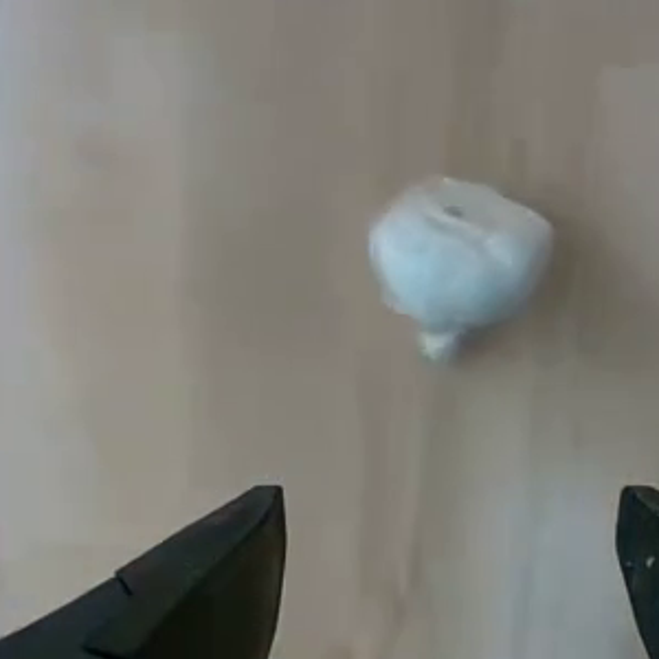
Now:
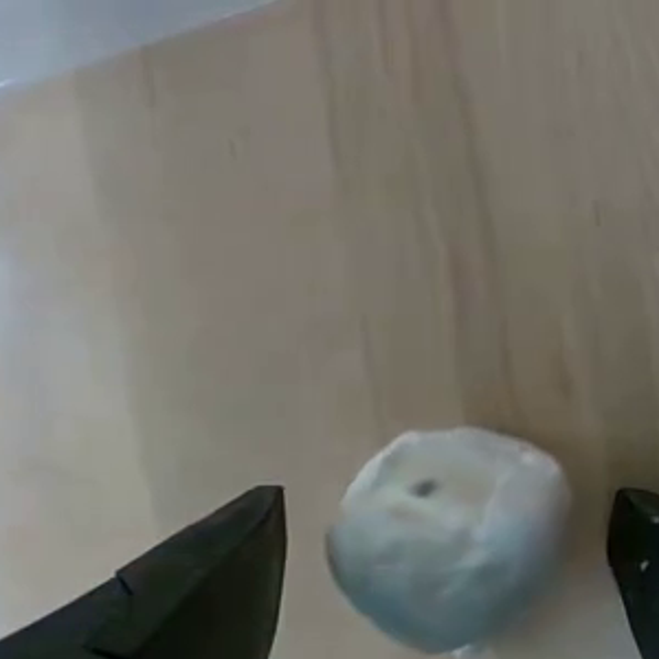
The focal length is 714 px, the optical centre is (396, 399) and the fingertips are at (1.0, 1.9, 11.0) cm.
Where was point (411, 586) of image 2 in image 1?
[434, 271]
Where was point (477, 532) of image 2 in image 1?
[490, 248]
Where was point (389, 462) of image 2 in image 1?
[429, 190]
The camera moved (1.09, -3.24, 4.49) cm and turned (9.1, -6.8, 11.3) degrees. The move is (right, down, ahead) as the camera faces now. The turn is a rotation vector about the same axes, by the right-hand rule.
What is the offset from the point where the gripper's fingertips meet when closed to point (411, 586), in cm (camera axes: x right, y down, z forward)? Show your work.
Same point in image 1: (434, 271)
Lens distortion: small
With the camera's turn undone = (434, 271) rotated by (-9.1, 6.8, -11.3) degrees = (503, 371)
Disparity in y = 371 - 586 = -215 px
Pixels from centre = 371 - 399 = -28 px
Depth = (focal length · move down - pixels from centre · move ahead) / disparity = (714 · (-3.24) - (-28) · 4.49) / (-215) = (-2313.36 - (-125.72)) / (-215) = -2187.64 / (-215) = 10.2 cm
Right of the camera = (x - centre x) · depth / focal length = (411 - 396) · 10.2 / 714 = 0.2 cm
Down from the camera = (y - centre y) · depth / focal length = (586 - 399) · 10.2 / 714 = 2.7 cm
Offset = (right, down, depth) - fingertips = (0.2, 2.7, 10.2) - (1.0, 1.9, 11.0) = (-0.8, 0.8, -0.8) cm
Between the fingers? yes
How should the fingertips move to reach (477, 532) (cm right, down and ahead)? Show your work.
Same point in image 1: (490, 248)
Lens distortion: small
With the camera's turn undone = (490, 248) rotated by (-9.1, 6.8, -11.3) degrees = (554, 337)
Disparity in y = 337 - 532 = -195 px
Pixels from centre = 337 - 399 = -62 px
Depth = (focal length · move down - pixels from centre · move ahead) / disparity = (714 · (-3.24) - (-62) · 4.49) / (-195) = (-2313.36 - (-278.38)) / (-195) = -2034.98 / (-195) = 10.4 cm
Right of the camera = (x - centre x) · depth / focal length = (477 - 396) · 10.4 / 714 = 1.2 cm
Down from the camera = (y - centre y) · depth / focal length = (532 - 399) · 10.4 / 714 = 1.9 cm
Offset = (right, down, depth) - fingertips = (1.2, 1.9, 10.4) - (1.0, 1.9, 11.0) = (0.2, 0.0, -0.6) cm
Between the fingers? yes
